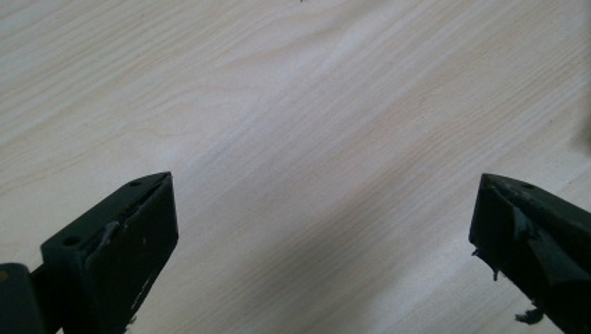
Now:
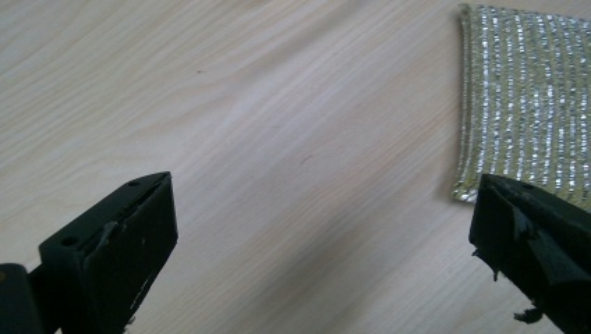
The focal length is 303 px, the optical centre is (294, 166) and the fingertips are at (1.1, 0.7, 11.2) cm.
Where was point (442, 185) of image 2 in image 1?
[581, 133]
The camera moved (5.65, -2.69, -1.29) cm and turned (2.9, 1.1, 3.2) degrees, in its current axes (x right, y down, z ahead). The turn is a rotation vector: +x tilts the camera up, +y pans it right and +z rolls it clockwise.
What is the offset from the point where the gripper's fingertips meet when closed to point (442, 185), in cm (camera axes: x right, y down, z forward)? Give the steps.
Match in image 1: (581, 133)
Lens distortion: small
Without the rotation = (581, 133) rotated by (-2.9, -1.1, -3.2) degrees = (567, 133)
Parallax in x = 567 - 442 = 125 px
Pixels from centre = 567 - 294 = 273 px
Depth = (focal length · move right - pixels from centre · move ahead) / parallax = (303 · 5.65 - 273 · (-1.29)) / 125 = (1711.95 - (-352.17)) / 125 = 2064.12 / 125 = 16.5 cm
Right of the camera = (x - centre x) · depth / focal length = (442 - 294) · 16.5 / 303 = 8.1 cm
Down from the camera = (y - centre y) · depth / focal length = (185 - 166) · 16.5 / 303 = 1.0 cm
Offset = (right, down, depth) - fingertips = (8.1, 1.0, 16.5) - (1.1, 0.7, 11.2) = (7.0, 0.3, 5.3) cm
Would closing now pinch that exact spot? no
